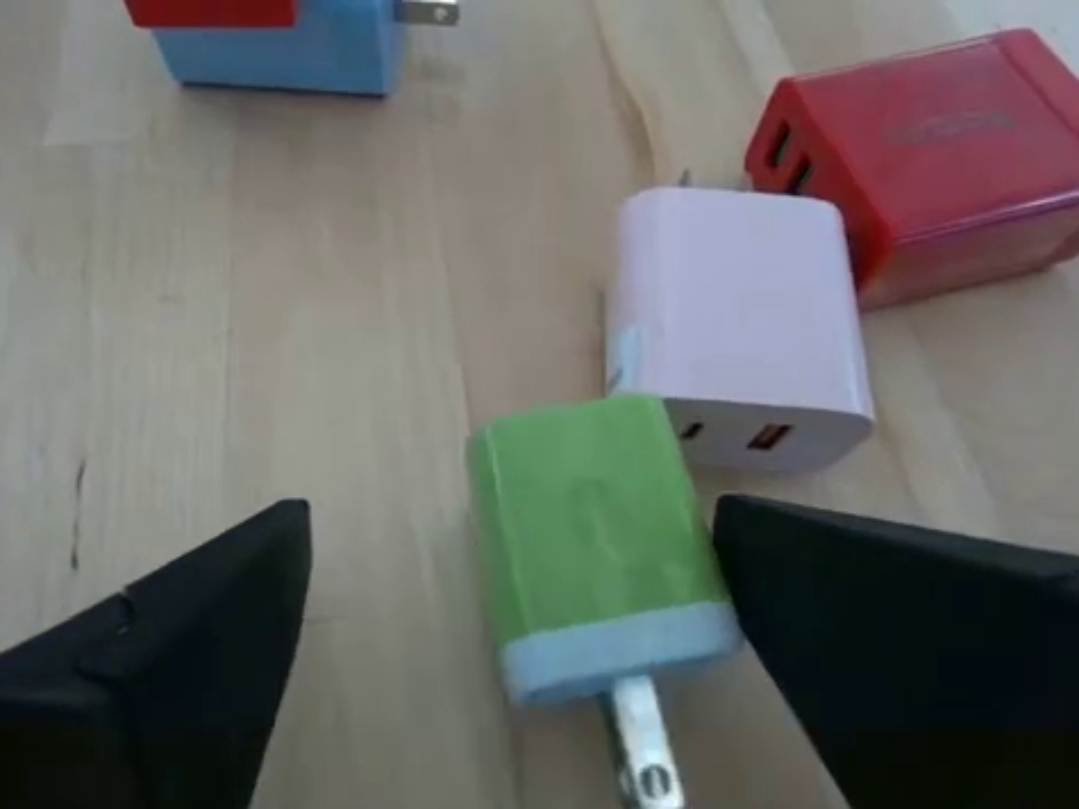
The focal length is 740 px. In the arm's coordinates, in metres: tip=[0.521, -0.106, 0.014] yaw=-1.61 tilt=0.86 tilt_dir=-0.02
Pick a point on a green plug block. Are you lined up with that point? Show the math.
Green plug block: at (594, 546)
Going straight down, the gripper lands at: (525, 532)
Error right in the picture ≈ 0.009 m
Error up in the picture ≈ -0.005 m
Picture right, in the arm's axes = (cos(yaw), sin(yaw)) = (cos(-1.61), sin(-1.61)) = (-0.039, -0.999)
Picture up, in the arm's axes = (-sin(yaw), cos(yaw)) = (0.999, -0.039)
Move = error right × picture right + error up × picture up = 0.009 × (-0.039, -0.999) + (-0.005) × (0.999, -0.039) = (-0.005, -0.009) m
Target = tip + move = (0.521, -0.106) + (-0.005, -0.009) = (0.516, -0.115) m
Distance to move = √((-0.005)² + (-0.009)²) = 0.010 m
Lined up (within 0.02 m)? 0.010 < 0.02, so yes
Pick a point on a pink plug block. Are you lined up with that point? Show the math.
Pink plug block: at (741, 330)
Going straight down, the gripper lands at: (525, 532)
Error right in the picture ≈ 0.037 m
Error up in the picture ≈ 0.033 m
Picture right, in the arm's axes = (cos(yaw), sin(yaw)) = (cos(-1.61), sin(-1.61)) = (-0.039, -0.999)
Picture up, in the arm's axes = (-sin(yaw), cos(yaw)) = (0.999, -0.039)
Move = error right × picture right + error up × picture up = 0.037 × (-0.039, -0.999) + 0.033 × (0.999, -0.039) = (0.032, -0.038) m
Target = tip + move = (0.521, -0.106) + (0.032, -0.038) = (0.553, -0.144) m
Distance to move = √(0.032² + (-0.038)²) = 0.050 m
Lined up (within 0.02 m)? 0.050 ≥ 0.02, so no
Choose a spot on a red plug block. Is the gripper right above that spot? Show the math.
Red plug block: at (934, 160)
Going straight down, the gripper lands at: (525, 532)
Error right in the picture ≈ 0.078 m
Error up in the picture ≈ 0.070 m
Picture right, in the arm's axes = (cos(yaw), sin(yaw)) = (cos(-1.61), sin(-1.61)) = (-0.039, -0.999)
Picture up, in the arm's axes = (-sin(yaw), cos(yaw)) = (0.999, -0.039)
Move = error right × picture right + error up × picture up = 0.078 × (-0.039, -0.999) + 0.070 × (0.999, -0.039) = (0.067, -0.081) m
Target = tip + move = (0.521, -0.106) + (0.067, -0.081) = (0.588, -0.187) m
Distance to move = √(0.067² + (-0.081)²) = 0.105 m
Lined up (within 0.02 m)? 0.105 ≥ 0.02, so no
